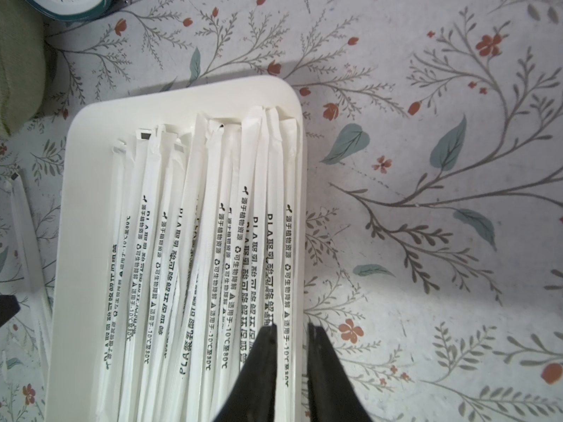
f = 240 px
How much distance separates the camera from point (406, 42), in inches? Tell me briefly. The distance from the camera to point (406, 42) is 6 in.
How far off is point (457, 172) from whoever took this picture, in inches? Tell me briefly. The distance between the lens and point (457, 172) is 5 in.
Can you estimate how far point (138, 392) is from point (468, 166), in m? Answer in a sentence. Point (138, 392) lies at a distance from point (468, 166) of about 0.28 m.
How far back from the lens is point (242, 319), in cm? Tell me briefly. Point (242, 319) appears at a camera distance of 17 cm.
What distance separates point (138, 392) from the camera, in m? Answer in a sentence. From where the picture was taken, point (138, 392) is about 0.19 m away.
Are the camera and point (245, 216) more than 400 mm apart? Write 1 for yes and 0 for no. 0
